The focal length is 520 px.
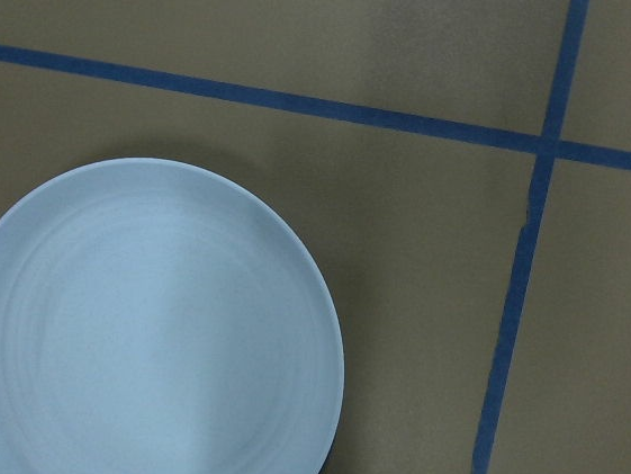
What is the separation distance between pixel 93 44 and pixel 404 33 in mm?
184

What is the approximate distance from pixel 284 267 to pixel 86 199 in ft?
0.387

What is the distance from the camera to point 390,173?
0.294 metres

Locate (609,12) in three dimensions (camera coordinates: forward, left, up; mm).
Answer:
(279, -158, 121)

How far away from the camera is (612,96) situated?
0.917ft

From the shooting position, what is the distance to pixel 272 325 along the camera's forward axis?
0.969 feet

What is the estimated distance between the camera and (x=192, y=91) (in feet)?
1.006

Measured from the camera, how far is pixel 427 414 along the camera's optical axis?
0.294m

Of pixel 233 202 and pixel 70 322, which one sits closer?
pixel 233 202

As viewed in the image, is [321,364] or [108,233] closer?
[321,364]

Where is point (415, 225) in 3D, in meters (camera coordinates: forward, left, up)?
(0.293, -0.057, 0.006)

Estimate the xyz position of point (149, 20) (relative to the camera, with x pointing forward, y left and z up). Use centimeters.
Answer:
(30.9, 9.8, 12.8)

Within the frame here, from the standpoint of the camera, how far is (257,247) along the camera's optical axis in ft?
0.951

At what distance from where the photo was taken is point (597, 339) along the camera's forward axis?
0.283 meters

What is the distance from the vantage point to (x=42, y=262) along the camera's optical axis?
0.991ft

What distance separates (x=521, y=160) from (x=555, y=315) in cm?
8.8

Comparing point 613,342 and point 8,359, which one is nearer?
point 613,342

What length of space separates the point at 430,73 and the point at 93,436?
286 millimetres

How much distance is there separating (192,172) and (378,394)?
16.2 cm

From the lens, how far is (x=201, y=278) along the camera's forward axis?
30.2 cm

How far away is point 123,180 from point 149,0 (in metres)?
0.111
